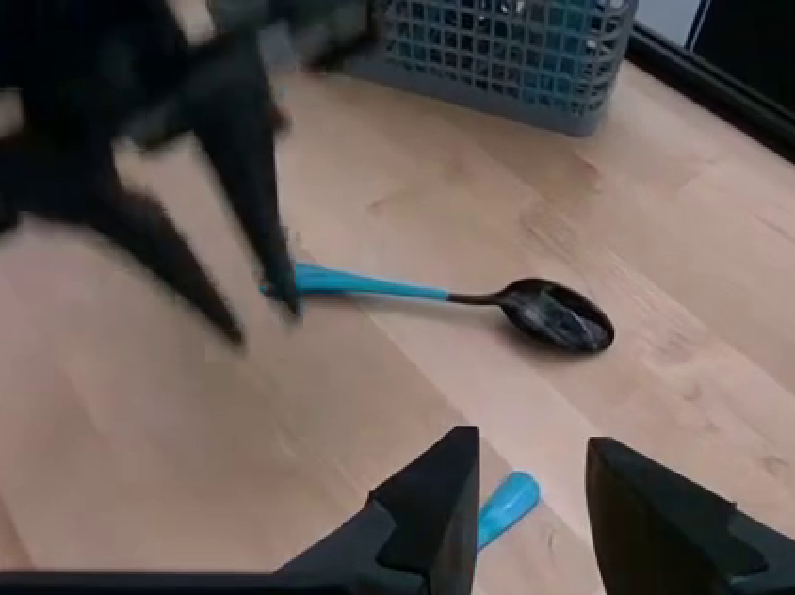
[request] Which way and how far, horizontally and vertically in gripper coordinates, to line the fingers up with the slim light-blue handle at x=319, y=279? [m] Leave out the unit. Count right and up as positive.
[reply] [-0.100, -0.030]
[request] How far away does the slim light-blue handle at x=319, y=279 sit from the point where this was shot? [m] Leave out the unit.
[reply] 0.337
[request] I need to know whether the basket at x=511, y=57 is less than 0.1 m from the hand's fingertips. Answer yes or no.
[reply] No.
